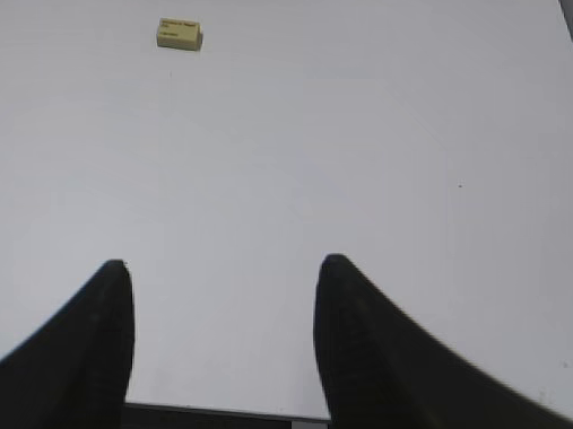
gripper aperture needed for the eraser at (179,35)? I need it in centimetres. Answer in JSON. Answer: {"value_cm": 2.2}
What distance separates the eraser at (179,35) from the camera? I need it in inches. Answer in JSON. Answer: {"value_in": 17.1}
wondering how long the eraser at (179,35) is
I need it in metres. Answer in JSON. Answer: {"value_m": 0.034}
